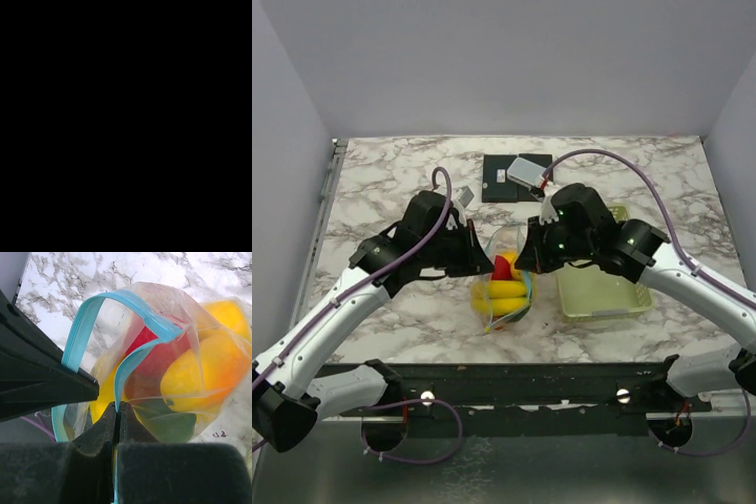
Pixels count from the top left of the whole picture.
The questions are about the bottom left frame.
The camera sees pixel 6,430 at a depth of 0.648 meters.
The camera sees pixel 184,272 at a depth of 0.323 meters.
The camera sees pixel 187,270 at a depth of 0.321 meters.
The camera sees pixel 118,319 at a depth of 0.396 meters.
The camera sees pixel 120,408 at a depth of 0.125 meters.
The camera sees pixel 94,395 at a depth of 0.160 meters.
